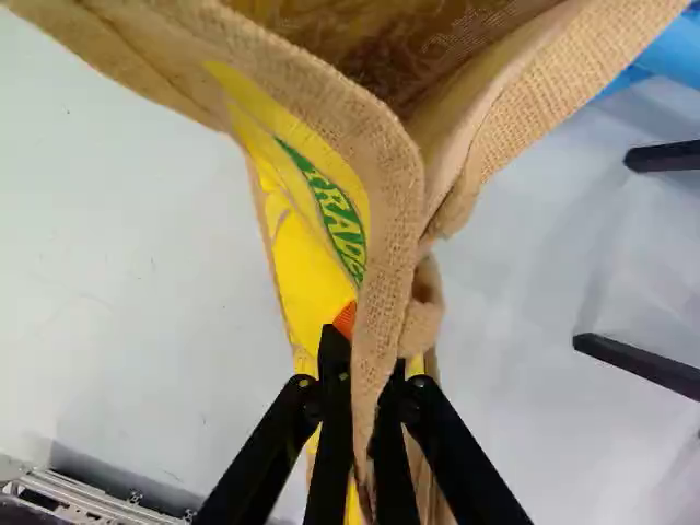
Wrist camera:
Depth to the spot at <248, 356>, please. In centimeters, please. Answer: Approximately 44 cm.
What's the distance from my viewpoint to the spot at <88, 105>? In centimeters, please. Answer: Approximately 35 cm.
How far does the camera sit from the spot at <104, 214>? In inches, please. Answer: Approximately 15 in.
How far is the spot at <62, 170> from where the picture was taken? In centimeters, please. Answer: Approximately 36 cm.
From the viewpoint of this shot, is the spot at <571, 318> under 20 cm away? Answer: Nope.
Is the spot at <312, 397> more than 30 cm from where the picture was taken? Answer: Nope.
